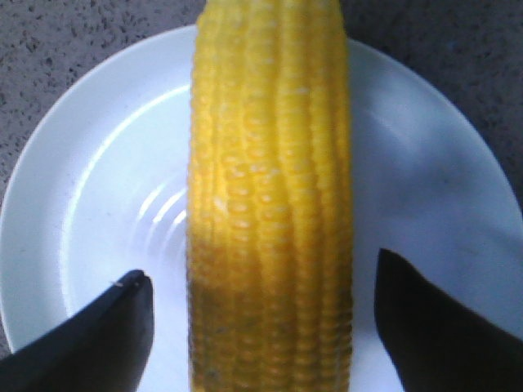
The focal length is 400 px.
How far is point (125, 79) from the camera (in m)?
0.138
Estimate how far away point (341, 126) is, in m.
0.100
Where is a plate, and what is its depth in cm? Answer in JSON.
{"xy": [95, 202], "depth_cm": 16.0}
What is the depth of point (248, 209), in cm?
9.7
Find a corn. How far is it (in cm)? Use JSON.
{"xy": [270, 211], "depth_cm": 9.6}
